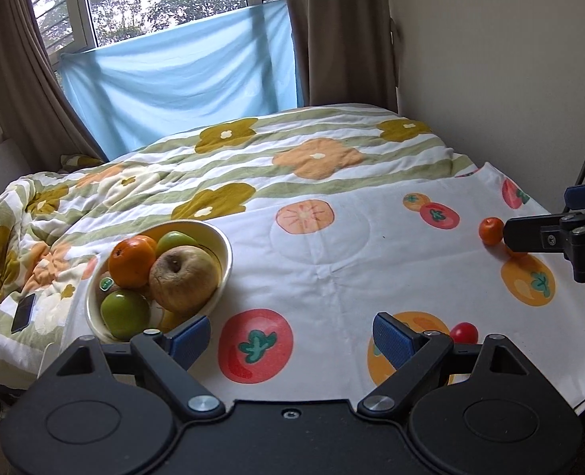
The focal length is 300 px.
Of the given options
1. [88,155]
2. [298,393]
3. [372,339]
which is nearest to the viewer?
[298,393]

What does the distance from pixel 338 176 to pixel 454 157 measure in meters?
0.40

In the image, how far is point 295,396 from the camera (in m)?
0.23

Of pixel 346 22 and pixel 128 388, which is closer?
pixel 128 388

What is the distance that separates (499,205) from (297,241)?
0.33m

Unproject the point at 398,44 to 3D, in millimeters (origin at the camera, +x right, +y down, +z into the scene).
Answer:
(539, -993, 1213)

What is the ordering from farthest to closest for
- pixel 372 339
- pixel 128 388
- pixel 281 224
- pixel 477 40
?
pixel 477 40
pixel 281 224
pixel 372 339
pixel 128 388

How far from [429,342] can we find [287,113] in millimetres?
1283

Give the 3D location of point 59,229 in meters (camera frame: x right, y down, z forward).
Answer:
(-0.855, -0.040, 0.849)

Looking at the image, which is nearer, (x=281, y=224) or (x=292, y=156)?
(x=281, y=224)

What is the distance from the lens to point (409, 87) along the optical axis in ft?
4.20

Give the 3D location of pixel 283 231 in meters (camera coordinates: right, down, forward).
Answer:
(-0.012, -0.008, 0.403)

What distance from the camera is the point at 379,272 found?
0.33 m

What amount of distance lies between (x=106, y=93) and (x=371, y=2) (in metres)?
1.49

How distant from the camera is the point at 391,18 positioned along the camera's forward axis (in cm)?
115.4

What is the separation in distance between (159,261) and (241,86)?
1.48 metres

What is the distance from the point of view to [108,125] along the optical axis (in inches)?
54.50

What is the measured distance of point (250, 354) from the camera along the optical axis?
0.27 m

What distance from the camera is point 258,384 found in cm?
24.4

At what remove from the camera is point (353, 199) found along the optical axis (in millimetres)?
444

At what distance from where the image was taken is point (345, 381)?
0.778 ft

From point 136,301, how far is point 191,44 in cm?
151.1

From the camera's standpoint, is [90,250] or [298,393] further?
[90,250]
